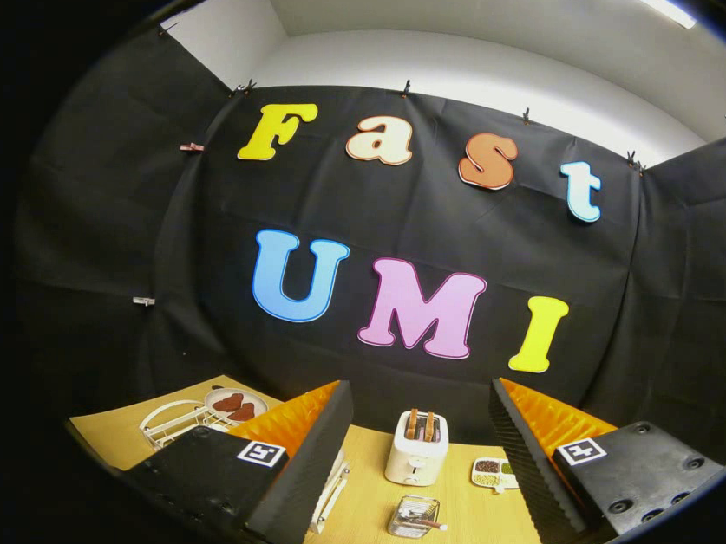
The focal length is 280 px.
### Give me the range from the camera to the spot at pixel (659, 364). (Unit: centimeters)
Roughly 50.2cm from the viewpoint.

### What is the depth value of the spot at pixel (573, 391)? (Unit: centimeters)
It's about 72.2cm away.

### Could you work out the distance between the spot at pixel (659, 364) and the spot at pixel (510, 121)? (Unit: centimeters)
About 119.5cm, straight-line.

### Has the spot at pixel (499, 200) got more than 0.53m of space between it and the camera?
yes

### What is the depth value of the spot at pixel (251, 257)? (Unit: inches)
Roughly 37.4in.

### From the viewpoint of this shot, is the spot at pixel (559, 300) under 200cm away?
yes

